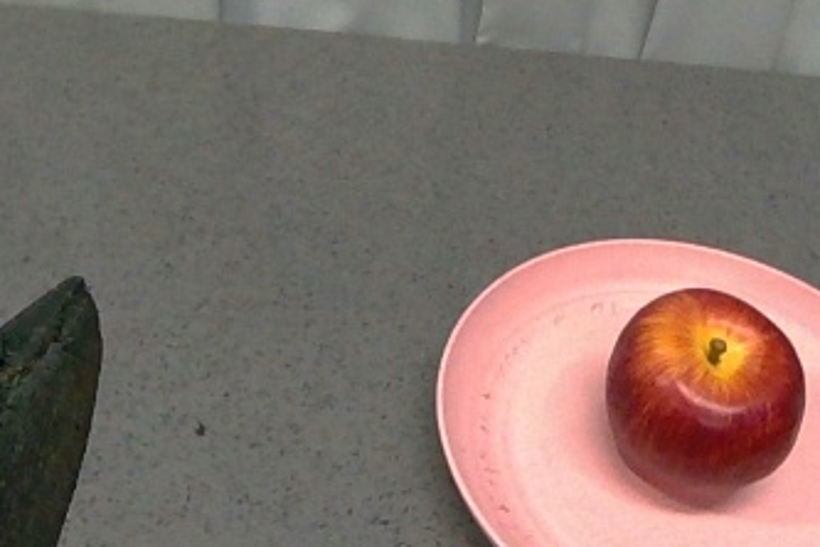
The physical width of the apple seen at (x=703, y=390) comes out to 7.7 cm.
